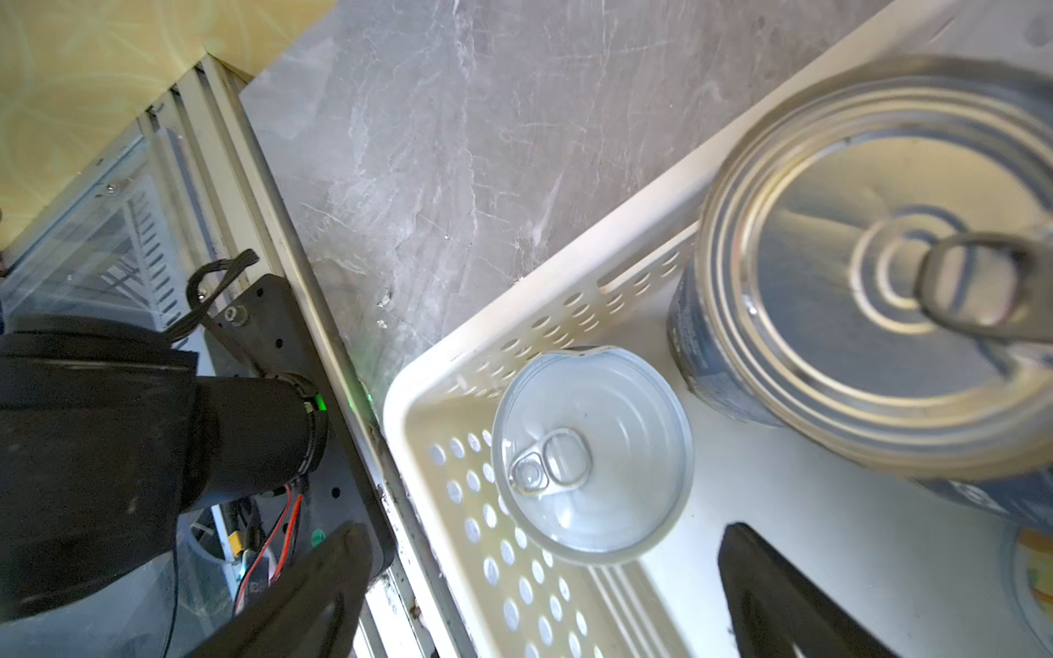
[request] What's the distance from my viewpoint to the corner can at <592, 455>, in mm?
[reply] 139
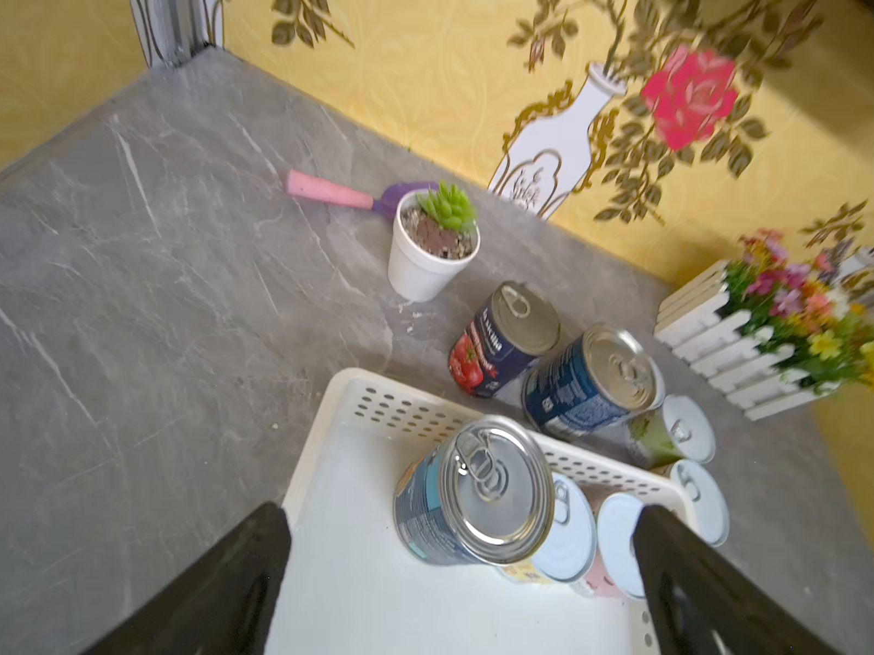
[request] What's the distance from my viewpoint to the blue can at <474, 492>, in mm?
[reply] 234
